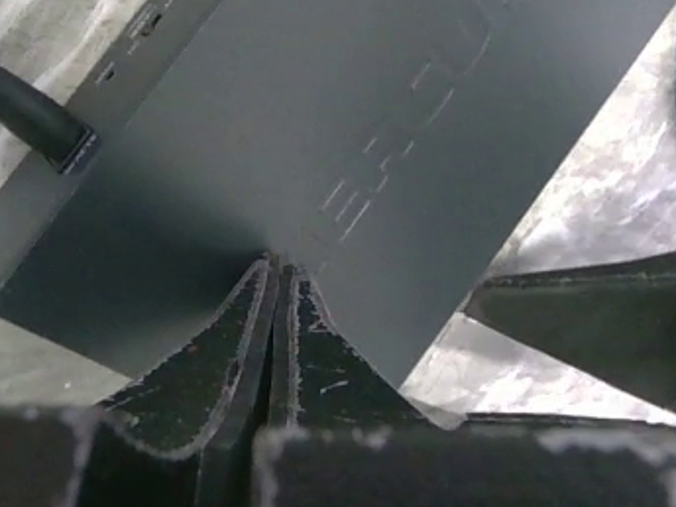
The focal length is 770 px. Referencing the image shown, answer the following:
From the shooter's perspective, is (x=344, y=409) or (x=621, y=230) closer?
(x=344, y=409)

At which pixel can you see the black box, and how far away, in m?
(452,8), 0.151 m

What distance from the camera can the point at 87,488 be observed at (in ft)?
0.12

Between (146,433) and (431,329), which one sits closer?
(146,433)

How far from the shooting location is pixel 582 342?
0.22 m

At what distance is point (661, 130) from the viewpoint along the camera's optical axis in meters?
0.26

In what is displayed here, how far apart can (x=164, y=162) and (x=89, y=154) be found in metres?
0.01

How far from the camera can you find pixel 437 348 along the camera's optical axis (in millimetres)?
234

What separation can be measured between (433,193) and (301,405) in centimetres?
9.5

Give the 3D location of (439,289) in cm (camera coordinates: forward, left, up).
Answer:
(18.3, -2.4, -0.8)

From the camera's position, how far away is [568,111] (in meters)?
0.18

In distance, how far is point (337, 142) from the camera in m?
0.15

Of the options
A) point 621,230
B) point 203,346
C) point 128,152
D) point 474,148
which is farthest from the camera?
point 621,230

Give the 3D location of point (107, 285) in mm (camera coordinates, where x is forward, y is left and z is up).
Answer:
(133, 40, -6)

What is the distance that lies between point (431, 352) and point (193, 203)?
117 millimetres

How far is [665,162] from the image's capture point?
26.4cm

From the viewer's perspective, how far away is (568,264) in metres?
0.26

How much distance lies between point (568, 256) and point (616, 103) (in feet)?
0.17
